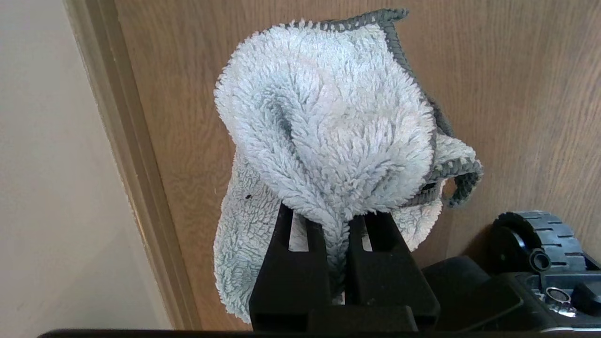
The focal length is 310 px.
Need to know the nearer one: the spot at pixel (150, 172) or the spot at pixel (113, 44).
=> The spot at pixel (113, 44)
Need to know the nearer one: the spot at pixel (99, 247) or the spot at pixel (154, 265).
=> The spot at pixel (99, 247)
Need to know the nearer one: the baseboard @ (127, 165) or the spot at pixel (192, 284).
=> The baseboard @ (127, 165)
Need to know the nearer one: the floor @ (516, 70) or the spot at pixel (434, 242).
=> The floor @ (516, 70)
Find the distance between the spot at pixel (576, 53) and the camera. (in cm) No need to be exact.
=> Approximately 42 centimeters
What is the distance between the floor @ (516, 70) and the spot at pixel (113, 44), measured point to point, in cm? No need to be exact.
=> Approximately 55 centimeters
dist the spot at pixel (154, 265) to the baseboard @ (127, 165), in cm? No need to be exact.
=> Approximately 18 centimeters
